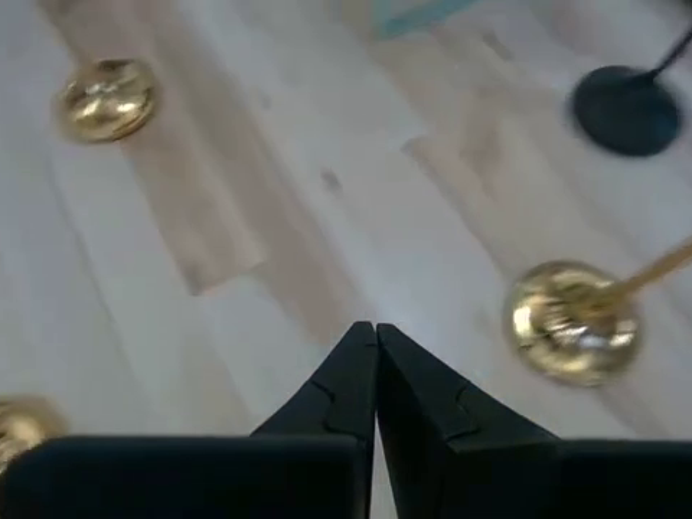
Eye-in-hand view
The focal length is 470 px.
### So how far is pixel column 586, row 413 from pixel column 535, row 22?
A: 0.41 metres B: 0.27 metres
B

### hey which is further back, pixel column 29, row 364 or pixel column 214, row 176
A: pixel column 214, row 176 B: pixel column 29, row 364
A

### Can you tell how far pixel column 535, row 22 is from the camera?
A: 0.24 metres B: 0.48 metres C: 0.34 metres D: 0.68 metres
C

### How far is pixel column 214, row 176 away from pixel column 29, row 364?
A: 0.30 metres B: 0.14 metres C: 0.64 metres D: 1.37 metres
B

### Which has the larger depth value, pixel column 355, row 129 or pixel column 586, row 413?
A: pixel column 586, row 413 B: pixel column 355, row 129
B

